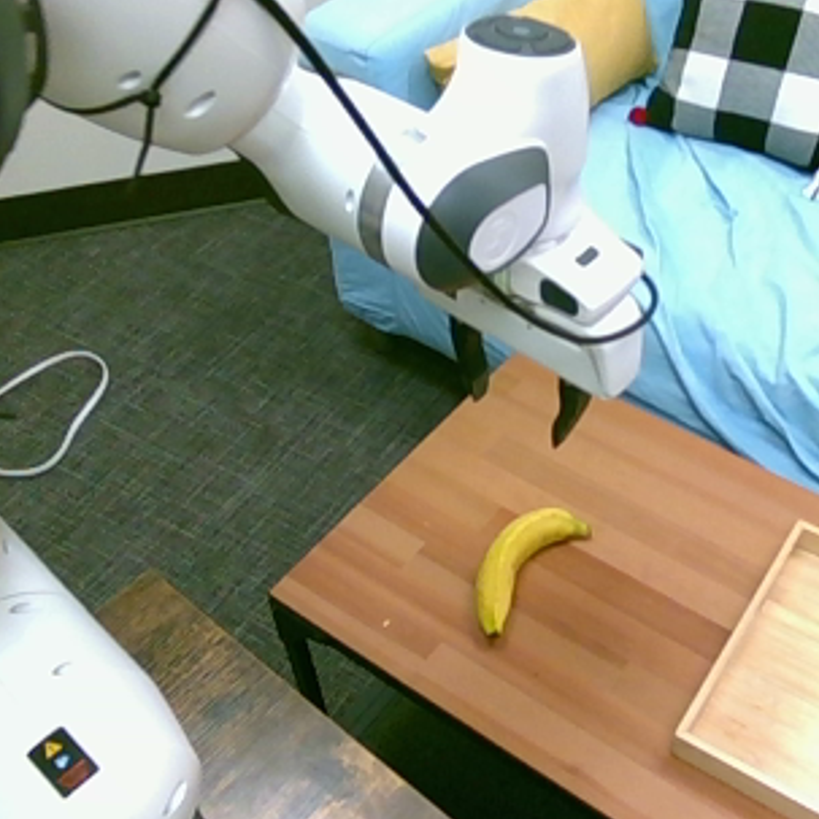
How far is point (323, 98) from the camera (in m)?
0.67
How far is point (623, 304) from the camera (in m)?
0.77
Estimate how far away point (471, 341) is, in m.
0.90
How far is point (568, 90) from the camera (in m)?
0.67
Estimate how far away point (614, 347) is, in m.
0.77
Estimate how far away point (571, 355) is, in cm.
81.2
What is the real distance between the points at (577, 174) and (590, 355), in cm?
13.7
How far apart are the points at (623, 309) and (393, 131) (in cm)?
21.2
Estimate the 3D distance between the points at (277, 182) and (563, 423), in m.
0.31
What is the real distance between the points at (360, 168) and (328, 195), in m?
0.03
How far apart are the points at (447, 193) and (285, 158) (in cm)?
11.2
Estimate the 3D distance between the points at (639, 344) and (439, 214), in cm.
22.3
